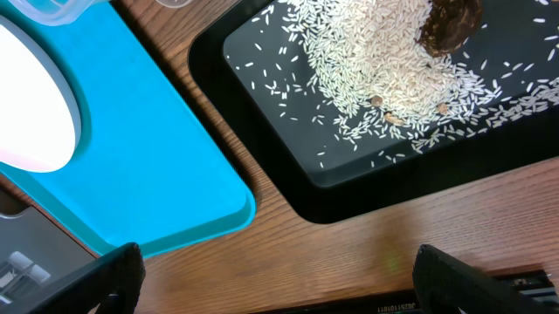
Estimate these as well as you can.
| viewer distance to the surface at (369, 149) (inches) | 10 |
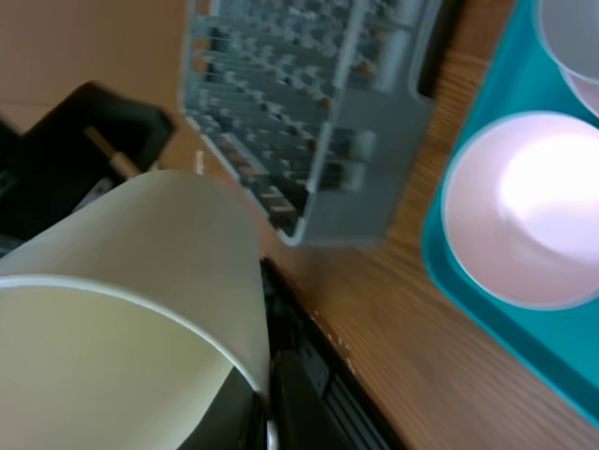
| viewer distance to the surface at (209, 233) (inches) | 4 |
